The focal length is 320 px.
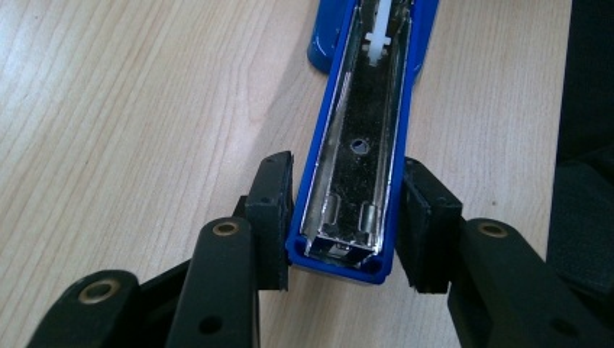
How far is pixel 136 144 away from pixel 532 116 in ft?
0.553

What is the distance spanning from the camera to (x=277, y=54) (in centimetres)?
13.9

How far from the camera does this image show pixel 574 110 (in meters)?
0.215

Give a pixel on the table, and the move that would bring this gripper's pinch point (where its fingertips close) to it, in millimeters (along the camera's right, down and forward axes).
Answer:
[131, 131], offset (-82, -20, 17)

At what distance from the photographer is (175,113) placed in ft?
0.430

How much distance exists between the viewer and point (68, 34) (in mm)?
138

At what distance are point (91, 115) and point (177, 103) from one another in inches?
1.38

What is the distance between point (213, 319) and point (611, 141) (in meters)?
0.283

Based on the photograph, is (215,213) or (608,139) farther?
(608,139)

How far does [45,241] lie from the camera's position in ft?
0.383

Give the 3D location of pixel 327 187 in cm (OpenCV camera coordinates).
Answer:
(0.5, 0.4, 8.2)

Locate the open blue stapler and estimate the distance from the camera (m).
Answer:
(362, 145), 0.086 m

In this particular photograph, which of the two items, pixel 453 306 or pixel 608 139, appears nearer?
pixel 453 306

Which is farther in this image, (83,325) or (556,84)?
(556,84)

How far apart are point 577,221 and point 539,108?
9.1 cm

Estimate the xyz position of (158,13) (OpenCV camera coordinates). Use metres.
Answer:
(-0.068, -0.073, 0.143)

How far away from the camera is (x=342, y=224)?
3.11 inches

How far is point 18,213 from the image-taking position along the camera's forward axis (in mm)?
119

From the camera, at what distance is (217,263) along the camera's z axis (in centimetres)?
6.2
